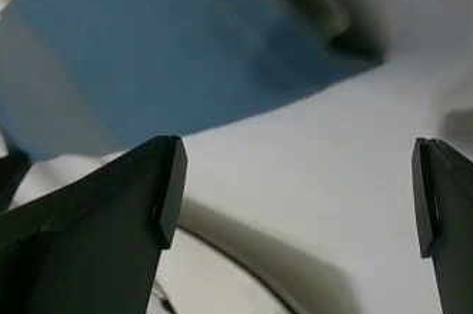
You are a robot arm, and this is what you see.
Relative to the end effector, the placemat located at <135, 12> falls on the left.
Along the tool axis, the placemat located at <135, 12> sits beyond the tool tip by 6.4 centimetres.
